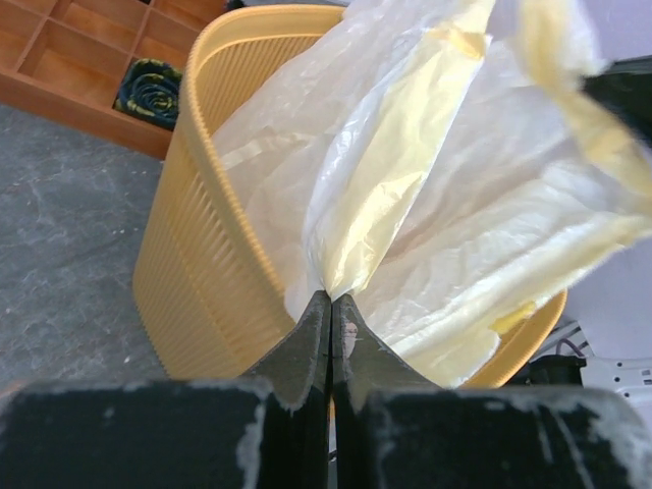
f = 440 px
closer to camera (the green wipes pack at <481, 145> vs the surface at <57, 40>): no green wipes pack in this image
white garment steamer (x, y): not visible
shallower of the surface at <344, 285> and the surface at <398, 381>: surface at <398, 381>
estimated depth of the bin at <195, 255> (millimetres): 257
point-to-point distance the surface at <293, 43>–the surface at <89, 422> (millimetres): 284
